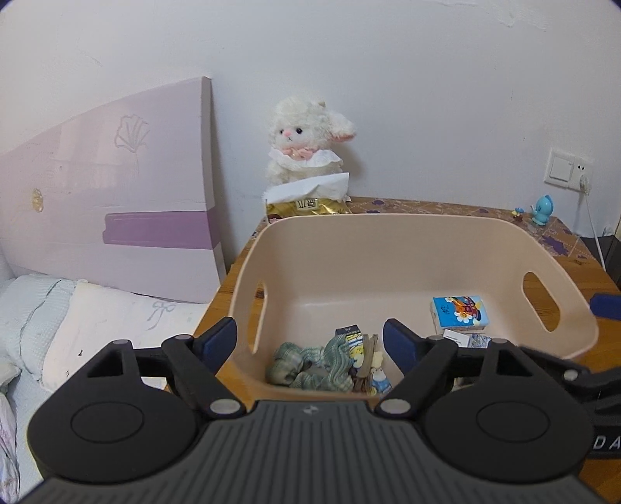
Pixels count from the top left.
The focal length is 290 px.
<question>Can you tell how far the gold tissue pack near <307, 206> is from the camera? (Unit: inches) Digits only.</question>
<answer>17.6</answer>
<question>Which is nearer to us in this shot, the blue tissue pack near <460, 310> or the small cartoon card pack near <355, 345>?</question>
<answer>small cartoon card pack</answer>
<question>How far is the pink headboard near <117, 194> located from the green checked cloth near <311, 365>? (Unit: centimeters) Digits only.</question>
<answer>66.3</answer>
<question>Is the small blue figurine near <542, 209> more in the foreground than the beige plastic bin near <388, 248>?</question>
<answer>no</answer>
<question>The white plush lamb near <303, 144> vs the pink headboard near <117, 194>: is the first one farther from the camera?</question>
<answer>no</answer>
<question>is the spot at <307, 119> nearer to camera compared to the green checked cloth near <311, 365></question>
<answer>no</answer>
